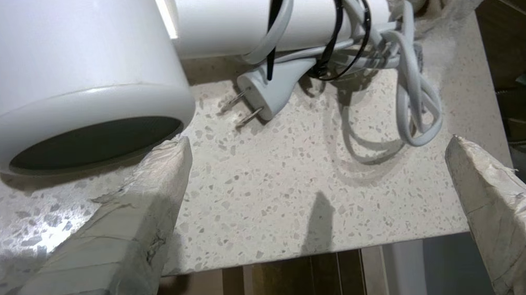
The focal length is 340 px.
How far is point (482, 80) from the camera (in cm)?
36.3
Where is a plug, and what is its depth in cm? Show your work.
Location: (265, 94)
Edge pixels: (250, 71), (287, 102)
Size in the image = sqrt((287 - 250)**2 + (102 - 71)**2) = 48 px
Real size ~ 2.7 cm
Depth = focal length * real size / size in the image = 340 * 2.7 / 48 = 19.1 cm
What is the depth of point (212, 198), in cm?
17.8
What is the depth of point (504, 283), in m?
0.090
